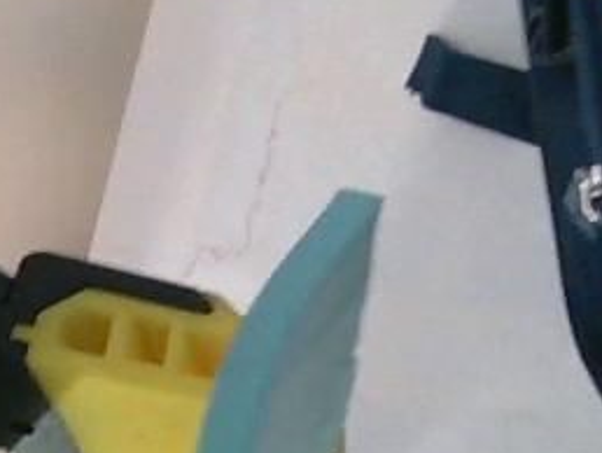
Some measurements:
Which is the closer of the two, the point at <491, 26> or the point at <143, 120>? the point at <491, 26>
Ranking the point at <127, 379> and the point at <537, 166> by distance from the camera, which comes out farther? the point at <537, 166>
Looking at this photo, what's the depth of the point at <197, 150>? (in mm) 558 mm
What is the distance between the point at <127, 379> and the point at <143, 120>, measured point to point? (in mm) 476 mm
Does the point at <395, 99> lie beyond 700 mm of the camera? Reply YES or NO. NO
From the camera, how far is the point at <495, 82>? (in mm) 361 mm
